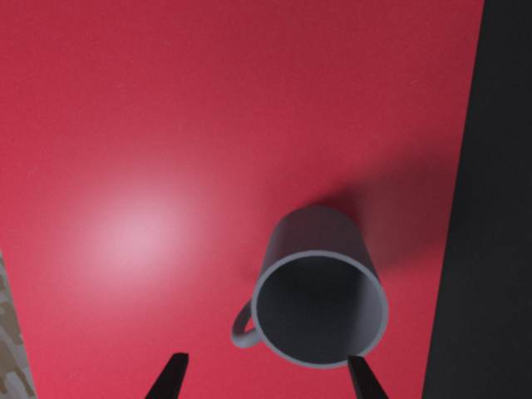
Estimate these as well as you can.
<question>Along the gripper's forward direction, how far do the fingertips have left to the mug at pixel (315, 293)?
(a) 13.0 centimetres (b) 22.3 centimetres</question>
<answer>(a) 13.0 centimetres</answer>
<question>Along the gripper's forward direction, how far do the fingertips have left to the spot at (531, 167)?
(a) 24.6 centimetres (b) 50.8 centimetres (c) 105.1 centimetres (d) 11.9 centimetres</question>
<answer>(d) 11.9 centimetres</answer>
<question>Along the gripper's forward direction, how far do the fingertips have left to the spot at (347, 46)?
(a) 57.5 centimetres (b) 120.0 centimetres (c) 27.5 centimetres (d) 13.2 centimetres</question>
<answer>(d) 13.2 centimetres</answer>
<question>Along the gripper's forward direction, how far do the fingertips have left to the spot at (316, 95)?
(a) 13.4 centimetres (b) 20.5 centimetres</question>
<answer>(a) 13.4 centimetres</answer>
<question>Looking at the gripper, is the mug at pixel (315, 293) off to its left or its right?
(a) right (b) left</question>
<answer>(a) right</answer>
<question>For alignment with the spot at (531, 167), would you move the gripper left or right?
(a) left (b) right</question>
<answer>(b) right</answer>
